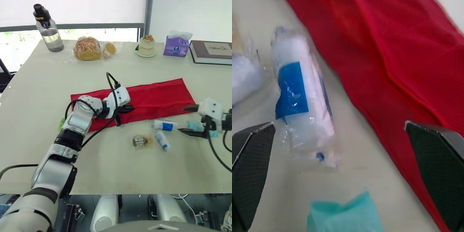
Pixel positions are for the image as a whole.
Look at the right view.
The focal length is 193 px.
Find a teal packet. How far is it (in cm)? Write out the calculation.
Pixel: (346, 218)
Endpoints: (309, 213), (378, 213)
Size in pixels = 378 − 309 = 69 px
Real size ≈ 3.9 cm
Distance = focal length × real size / size in pixels = 193 × 3.9 / 69 = 10.9 cm
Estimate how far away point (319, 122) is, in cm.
12.8
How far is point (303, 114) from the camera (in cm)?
12.6
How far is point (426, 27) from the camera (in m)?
0.214
